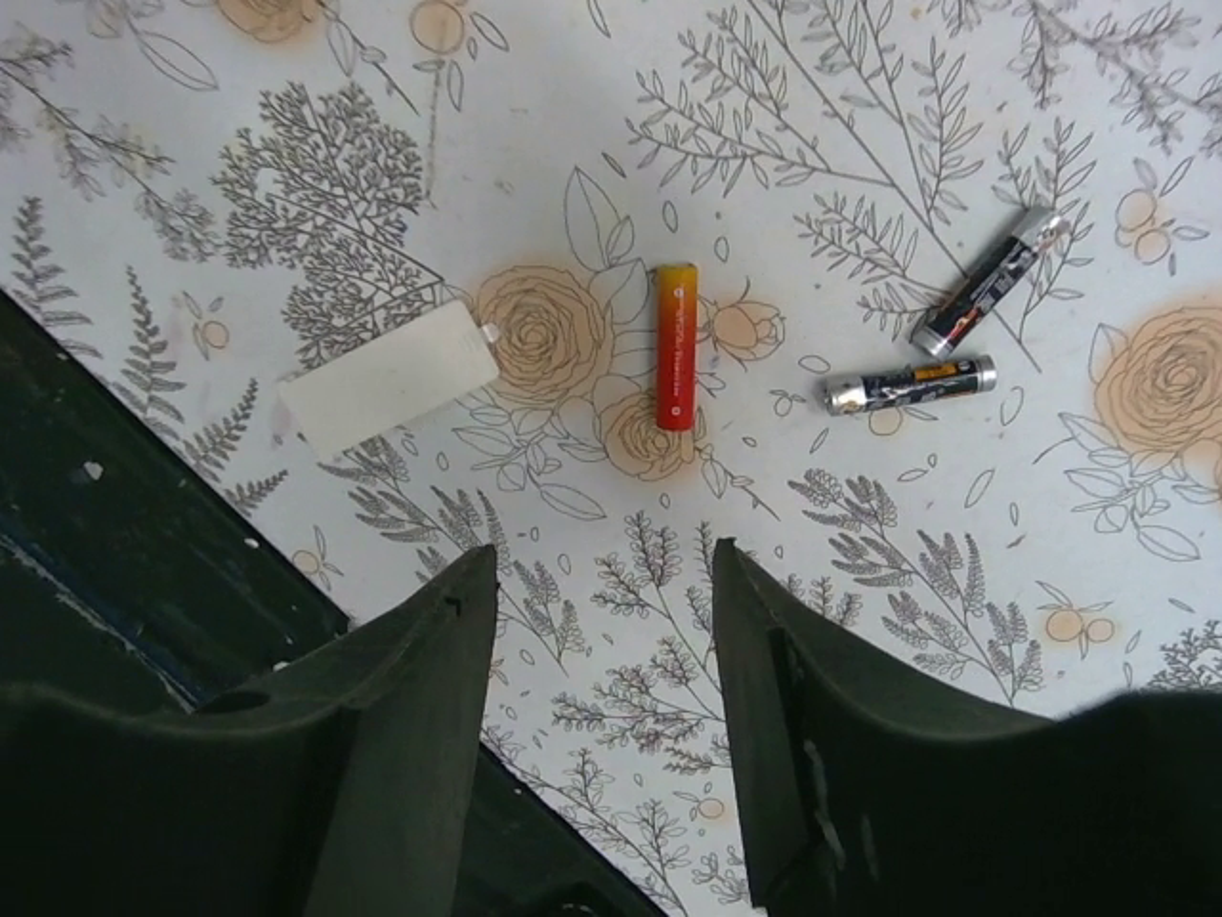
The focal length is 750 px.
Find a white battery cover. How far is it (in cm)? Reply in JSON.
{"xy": [392, 377], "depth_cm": 20.6}
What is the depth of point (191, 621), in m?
0.248
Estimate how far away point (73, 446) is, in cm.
22.8
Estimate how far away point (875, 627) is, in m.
0.230
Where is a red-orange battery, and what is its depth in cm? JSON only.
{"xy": [674, 346], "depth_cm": 19.3}
